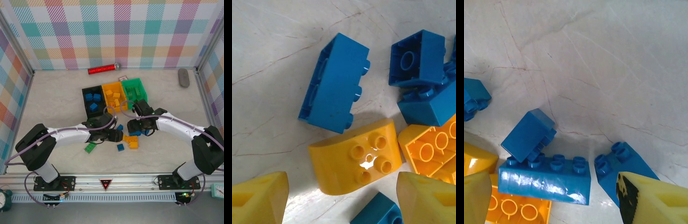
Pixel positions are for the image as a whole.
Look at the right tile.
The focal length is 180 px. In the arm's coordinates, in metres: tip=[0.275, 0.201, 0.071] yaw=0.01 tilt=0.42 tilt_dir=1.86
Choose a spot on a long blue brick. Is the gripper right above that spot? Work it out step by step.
Long blue brick: at (545, 179)
Going straight down, the gripper lands at: (559, 158)
Offset right in the picture ~ -0.009 m
Offset up in the picture ~ -0.011 m
Picture right, in the arm's axes = (cos(yaw), sin(yaw)) = (cos(0.01), sin(0.01)) = (1.000, 0.010)
Picture up, in the arm's axes = (-sin(yaw), cos(yaw)) = (-0.010, 1.000)
Move = offset right * picture right + offset up * picture up = -0.009 * (1.000, 0.010) + (-0.011) * (-0.010, 1.000) = (-0.009, -0.011) m
Goal = tip + move = (0.275, 0.201) + (-0.009, -0.011) = (0.266, 0.190) m
Distance to move = sqrt((-0.009)**2 + (-0.011)**2) = 0.014 m
Lined up (within 0.02 m)? 0.014 < 0.02, so yes
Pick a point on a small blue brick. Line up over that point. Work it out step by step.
Small blue brick: at (528, 135)
Going straight down, the gripper lands at: (559, 158)
Offset right in the picture ~ -0.020 m
Offset up in the picture ~ 0.018 m
Picture right, in the arm's axes = (cos(yaw), sin(yaw)) = (cos(0.01), sin(0.01)) = (1.000, 0.010)
Picture up, in the arm's axes = (-sin(yaw), cos(yaw)) = (-0.010, 1.000)
Move = offset right * picture right + offset up * picture up = -0.020 * (1.000, 0.010) + 0.018 * (-0.010, 1.000) = (-0.020, 0.018) m
Goal = tip + move = (0.275, 0.201) + (-0.020, 0.018) = (0.255, 0.219) m
Distance to move = sqrt((-0.020)**2 + 0.018**2) = 0.027 m
Already lined up (within 0.02 m)? 0.027 >= 0.02, so no
